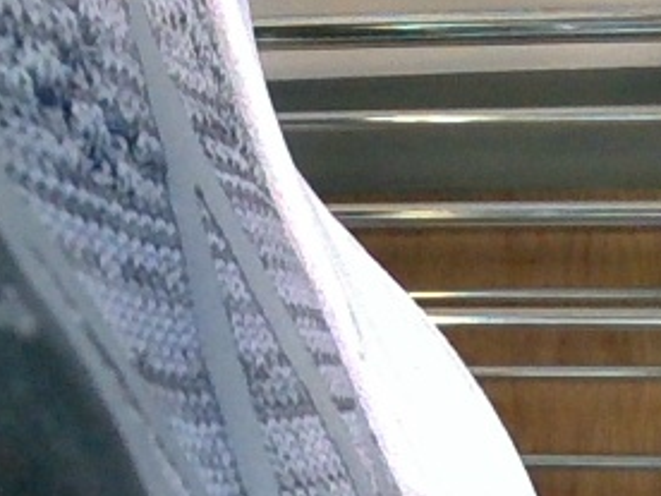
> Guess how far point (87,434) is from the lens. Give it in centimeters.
Approximately 5.2 centimeters.
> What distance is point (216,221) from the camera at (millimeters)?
Approximately 76 millimeters.
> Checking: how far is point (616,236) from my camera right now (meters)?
Approximately 0.680 meters.
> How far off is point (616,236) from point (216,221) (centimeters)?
Approximately 64.0 centimeters.
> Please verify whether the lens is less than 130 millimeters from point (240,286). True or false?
True.
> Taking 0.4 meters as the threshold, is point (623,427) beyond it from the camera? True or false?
True.
